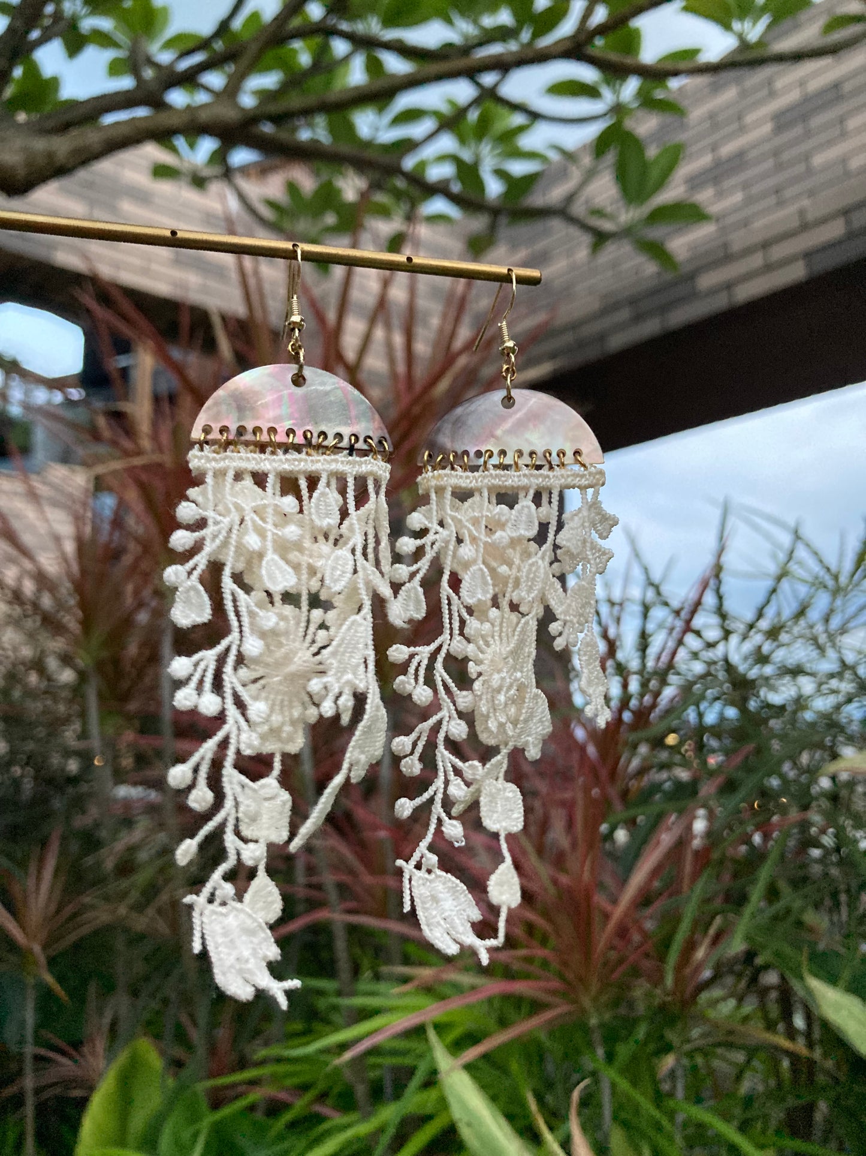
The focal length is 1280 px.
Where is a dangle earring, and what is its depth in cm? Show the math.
Position in the image: (280, 621)
Endpoints: (239, 997), (297, 245)
Apparent span = sqrt((297 - 239)^2 + (997 - 245)^2) = 754 px
Physical span: about 11.0 cm
Depth = focal length * physical span / apparent span = 1280 * 11.0 / 754 = 18.7 cm
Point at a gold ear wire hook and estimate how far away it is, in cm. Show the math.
Position in the image: (295, 318)
Endpoints: (293, 243), (297, 385)
Apparent span = sqrt((297 - 293)^2 + (385 - 243)^2) = 142 px
Physical span: about 2.1 cm
Depth = focal length * physical span / apparent span = 1280 * 2.1 / 142 = 18.9 cm
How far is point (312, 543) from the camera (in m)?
0.19
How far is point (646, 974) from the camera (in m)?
0.25
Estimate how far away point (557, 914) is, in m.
0.24
